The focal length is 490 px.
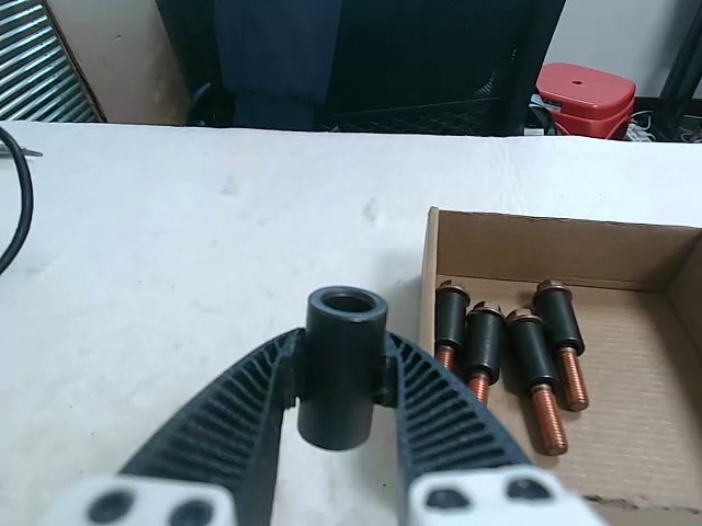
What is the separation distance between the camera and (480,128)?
0.71 m

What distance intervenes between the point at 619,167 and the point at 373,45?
0.31m

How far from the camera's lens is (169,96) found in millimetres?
1492

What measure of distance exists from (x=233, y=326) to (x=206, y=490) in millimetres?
206

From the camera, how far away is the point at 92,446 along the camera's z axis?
0.22 m

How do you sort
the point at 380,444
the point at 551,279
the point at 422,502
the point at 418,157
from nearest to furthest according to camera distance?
the point at 422,502
the point at 380,444
the point at 551,279
the point at 418,157

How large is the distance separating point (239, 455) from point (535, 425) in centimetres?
17.4

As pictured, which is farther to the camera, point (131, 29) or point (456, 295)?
point (131, 29)

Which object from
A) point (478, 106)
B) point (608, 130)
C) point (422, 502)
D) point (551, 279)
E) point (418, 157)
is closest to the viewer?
point (422, 502)

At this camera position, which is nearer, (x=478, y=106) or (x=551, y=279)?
(x=551, y=279)

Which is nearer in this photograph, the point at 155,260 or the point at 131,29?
the point at 155,260

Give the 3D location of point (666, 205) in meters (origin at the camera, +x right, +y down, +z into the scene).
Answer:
(0.221, -0.042, 0.360)

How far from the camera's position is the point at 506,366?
248 millimetres

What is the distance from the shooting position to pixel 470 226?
0.903ft

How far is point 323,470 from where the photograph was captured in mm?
213

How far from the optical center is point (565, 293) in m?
0.27

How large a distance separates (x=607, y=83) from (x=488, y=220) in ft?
4.13

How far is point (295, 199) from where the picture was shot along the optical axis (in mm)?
368

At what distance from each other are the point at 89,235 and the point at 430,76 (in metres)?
0.45

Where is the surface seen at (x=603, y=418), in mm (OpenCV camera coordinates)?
(111, 71, 228)

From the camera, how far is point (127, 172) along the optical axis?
40.0cm

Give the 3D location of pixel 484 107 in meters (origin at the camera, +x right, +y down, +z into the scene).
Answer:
(0.168, -0.213, 0.679)

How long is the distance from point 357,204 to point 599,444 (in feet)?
0.71
